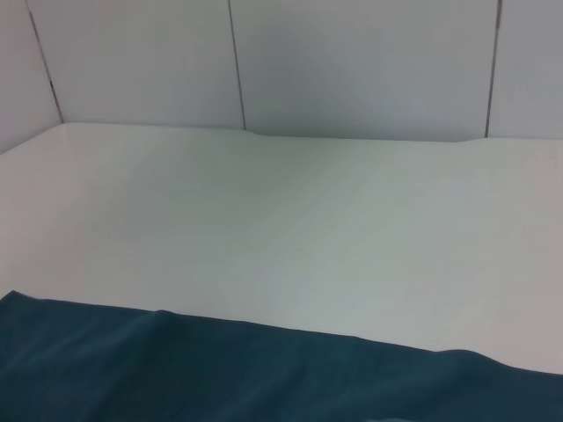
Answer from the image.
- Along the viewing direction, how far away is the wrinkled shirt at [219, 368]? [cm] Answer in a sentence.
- Measured from the camera, the wrinkled shirt at [219, 368] is 42.9 cm away.
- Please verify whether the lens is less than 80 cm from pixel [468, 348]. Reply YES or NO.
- YES
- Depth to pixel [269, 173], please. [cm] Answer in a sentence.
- Pixel [269, 173] sits 77.5 cm from the camera.
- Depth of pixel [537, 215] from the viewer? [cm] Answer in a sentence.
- Pixel [537, 215] lies at roughly 60.9 cm from the camera.
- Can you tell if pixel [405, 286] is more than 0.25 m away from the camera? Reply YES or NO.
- YES
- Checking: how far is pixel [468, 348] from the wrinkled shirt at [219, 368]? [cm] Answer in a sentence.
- The segment joining pixel [468, 348] and the wrinkled shirt at [219, 368] has a length of 20.0 cm.
